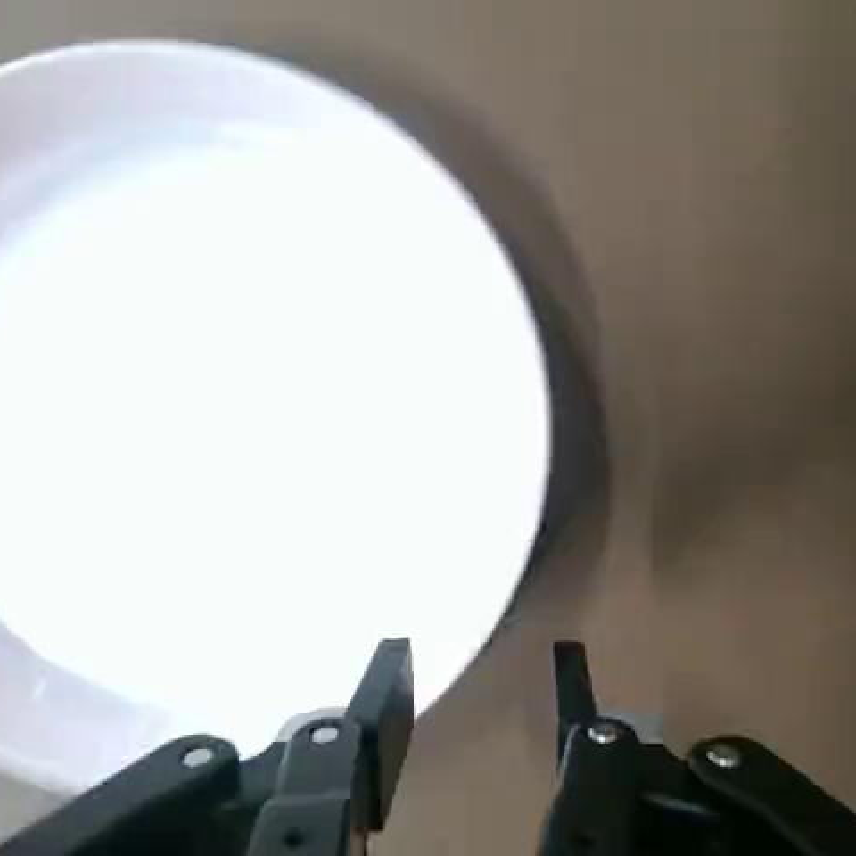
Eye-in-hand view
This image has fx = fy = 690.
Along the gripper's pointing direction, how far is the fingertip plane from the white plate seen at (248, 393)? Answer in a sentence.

Measured along the approach axis, the fingertips are short of the white plate seen at (248, 393) by 1.4 inches.

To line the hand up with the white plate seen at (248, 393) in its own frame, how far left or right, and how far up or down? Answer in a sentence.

The alignment correction needed for the white plate seen at (248, 393) in the tool frame is 2.6 inches left and 2.4 inches up.

